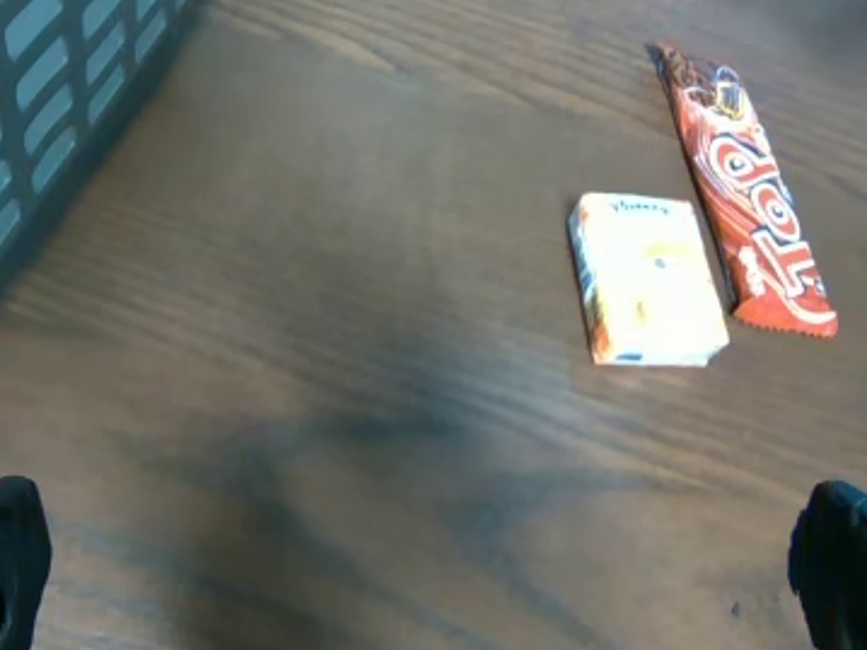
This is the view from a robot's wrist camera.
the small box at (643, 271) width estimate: 56 mm
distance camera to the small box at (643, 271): 326 mm
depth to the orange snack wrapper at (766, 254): 358 mm
